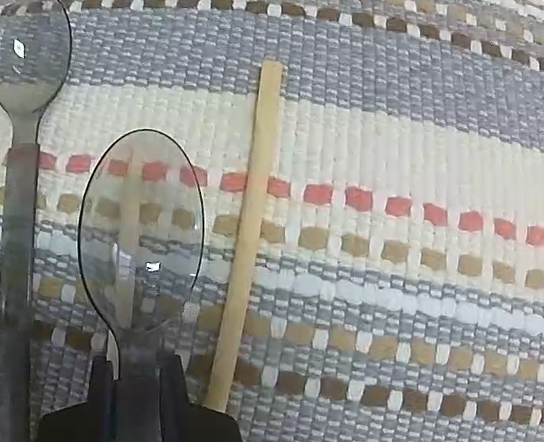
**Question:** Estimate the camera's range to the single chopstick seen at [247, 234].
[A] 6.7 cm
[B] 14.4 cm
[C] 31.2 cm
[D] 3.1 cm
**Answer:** B

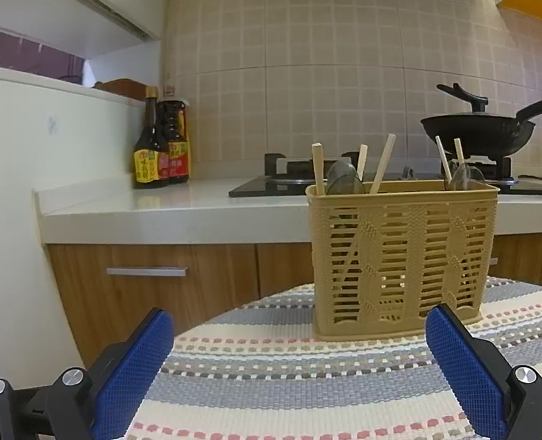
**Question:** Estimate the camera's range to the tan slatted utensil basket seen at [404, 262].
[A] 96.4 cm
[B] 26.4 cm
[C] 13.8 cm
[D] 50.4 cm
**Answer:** B

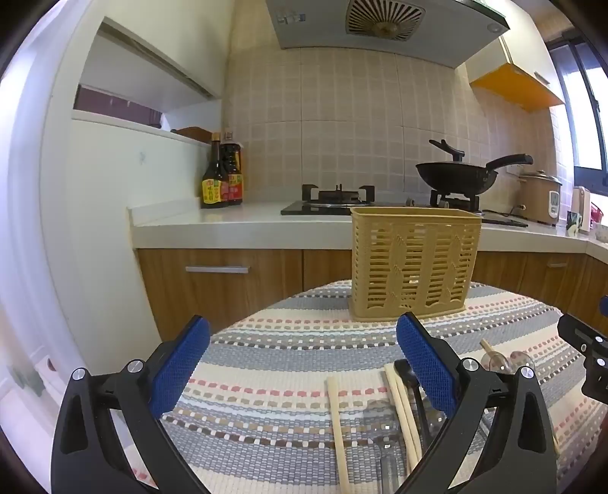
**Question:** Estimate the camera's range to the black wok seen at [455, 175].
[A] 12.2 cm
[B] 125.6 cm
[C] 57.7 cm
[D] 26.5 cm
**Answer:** C

